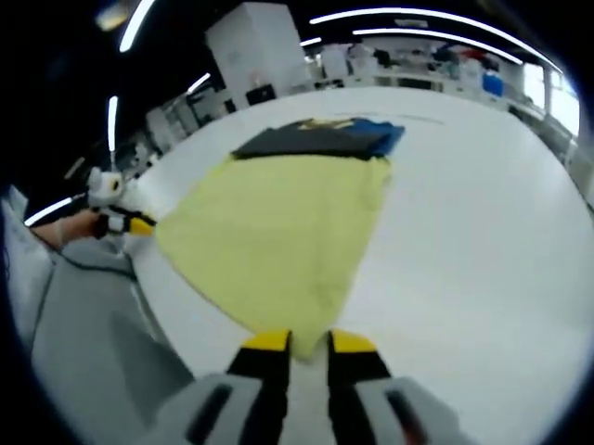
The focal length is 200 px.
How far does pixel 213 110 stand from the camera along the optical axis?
415.0 cm

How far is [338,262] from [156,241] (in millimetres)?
315

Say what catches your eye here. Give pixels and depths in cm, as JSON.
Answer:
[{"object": "yellow garment", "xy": [278, 222], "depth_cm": 20.3}]

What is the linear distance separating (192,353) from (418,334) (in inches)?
7.10

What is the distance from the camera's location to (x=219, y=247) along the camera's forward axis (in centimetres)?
20.6

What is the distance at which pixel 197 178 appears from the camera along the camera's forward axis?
401mm

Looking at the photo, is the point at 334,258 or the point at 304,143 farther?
the point at 304,143

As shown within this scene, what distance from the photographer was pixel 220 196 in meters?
0.285

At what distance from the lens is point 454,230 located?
14.1 cm

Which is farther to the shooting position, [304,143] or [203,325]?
[304,143]

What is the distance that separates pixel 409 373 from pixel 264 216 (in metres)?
0.204

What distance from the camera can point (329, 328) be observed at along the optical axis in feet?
0.401

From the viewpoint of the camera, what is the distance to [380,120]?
0.356 meters

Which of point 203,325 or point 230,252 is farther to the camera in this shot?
point 230,252

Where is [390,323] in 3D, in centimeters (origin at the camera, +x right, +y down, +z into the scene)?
(5.6, 5.6, 11.3)

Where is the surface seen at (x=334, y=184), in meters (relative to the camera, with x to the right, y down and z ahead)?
(0.034, -0.064, 0.220)

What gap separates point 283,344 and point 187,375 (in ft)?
0.372

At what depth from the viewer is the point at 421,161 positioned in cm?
21.8
